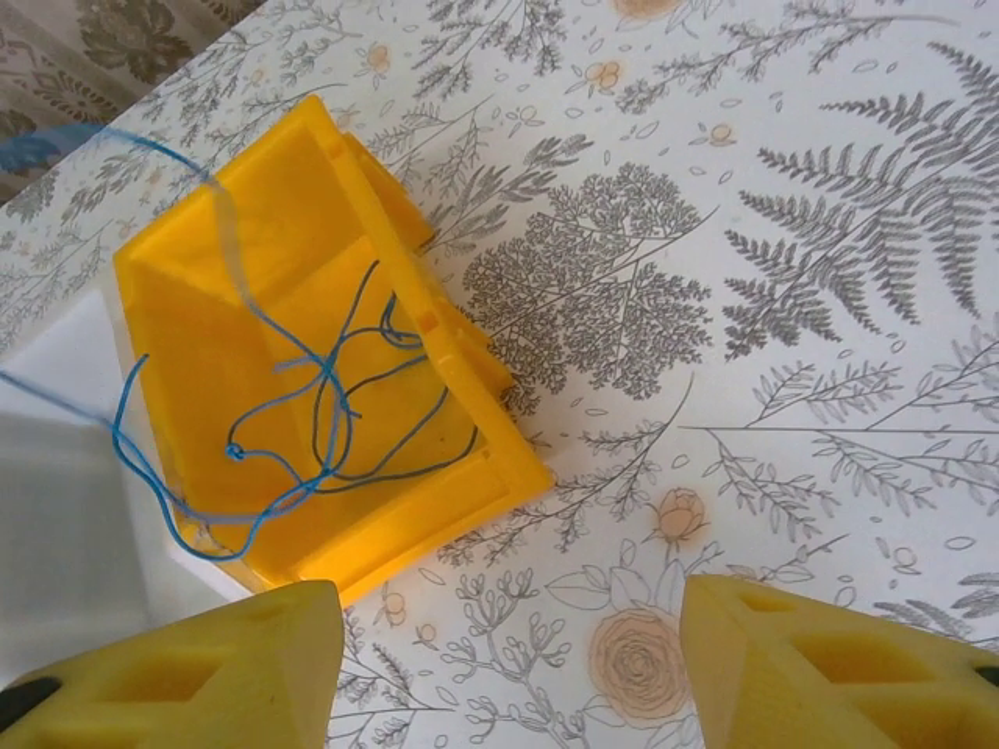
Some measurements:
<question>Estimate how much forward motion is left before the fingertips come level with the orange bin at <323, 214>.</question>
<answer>The approach depth from the fingertips to the orange bin at <323, 214> is about 232 mm.</answer>
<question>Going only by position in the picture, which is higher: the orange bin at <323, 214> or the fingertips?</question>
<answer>The orange bin at <323, 214> is higher in the picture.</answer>
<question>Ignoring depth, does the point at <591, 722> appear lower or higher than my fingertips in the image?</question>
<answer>The point at <591, 722> is lower in the image.</answer>
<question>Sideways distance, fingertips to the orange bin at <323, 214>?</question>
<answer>The left/right displacement of the orange bin at <323, 214> relative to the tool tip is 87 mm left.</answer>
